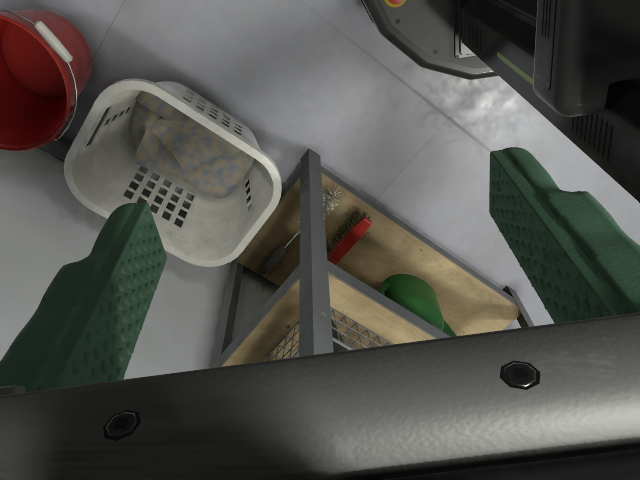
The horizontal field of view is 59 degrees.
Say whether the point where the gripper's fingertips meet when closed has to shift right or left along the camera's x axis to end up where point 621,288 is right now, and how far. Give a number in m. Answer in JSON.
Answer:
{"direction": "right", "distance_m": 0.052}

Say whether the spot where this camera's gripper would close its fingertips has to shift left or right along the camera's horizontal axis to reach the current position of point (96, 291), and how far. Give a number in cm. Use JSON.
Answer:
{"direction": "left", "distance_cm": 4.9}

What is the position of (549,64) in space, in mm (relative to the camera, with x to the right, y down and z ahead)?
(226, -173, 559)

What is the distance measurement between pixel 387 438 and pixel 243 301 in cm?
143.1

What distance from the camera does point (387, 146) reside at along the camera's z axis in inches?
59.22

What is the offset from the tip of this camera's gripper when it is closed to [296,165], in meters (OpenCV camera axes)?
(-0.064, -0.191, 1.362)

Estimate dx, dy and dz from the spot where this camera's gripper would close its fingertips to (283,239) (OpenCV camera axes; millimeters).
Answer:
(-99, 8, 1364)

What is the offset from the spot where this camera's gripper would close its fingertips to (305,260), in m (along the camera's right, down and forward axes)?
(-0.027, 0.048, 0.894)

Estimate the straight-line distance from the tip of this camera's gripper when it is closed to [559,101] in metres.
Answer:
0.47

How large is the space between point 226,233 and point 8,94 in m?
0.60

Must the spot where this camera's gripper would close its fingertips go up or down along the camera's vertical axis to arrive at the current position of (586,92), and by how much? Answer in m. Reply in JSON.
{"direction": "up", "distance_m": 0.132}

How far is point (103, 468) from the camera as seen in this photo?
0.07 m

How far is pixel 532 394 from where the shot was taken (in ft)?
0.22

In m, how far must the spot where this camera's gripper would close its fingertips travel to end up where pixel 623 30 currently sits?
0.48

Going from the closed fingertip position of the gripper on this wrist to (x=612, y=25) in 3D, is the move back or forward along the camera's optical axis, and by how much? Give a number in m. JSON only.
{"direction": "forward", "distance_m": 0.349}

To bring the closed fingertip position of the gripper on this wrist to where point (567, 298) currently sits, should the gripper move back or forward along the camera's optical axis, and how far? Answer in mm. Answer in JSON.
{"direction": "back", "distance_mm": 51}

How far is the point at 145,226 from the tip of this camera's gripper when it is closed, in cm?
4.9

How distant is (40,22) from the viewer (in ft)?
3.60

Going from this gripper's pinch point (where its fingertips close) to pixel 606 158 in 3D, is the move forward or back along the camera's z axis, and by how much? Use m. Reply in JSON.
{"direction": "forward", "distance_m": 0.412}

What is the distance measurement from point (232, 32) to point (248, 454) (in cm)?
139.5
